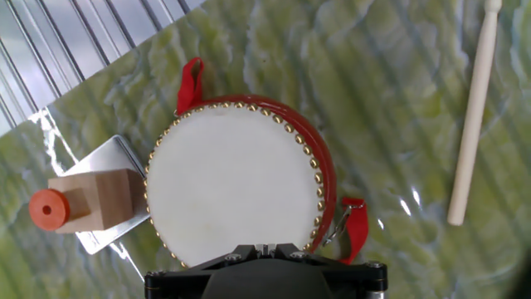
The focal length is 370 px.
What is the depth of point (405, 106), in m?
0.40
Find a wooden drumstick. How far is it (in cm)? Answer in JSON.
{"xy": [467, 149], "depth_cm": 37.8}
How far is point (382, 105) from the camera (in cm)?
40.2
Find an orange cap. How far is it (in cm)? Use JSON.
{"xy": [48, 203], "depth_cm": 36.2}
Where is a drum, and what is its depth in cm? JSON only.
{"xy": [241, 182], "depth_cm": 32.3}
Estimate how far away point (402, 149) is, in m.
0.40
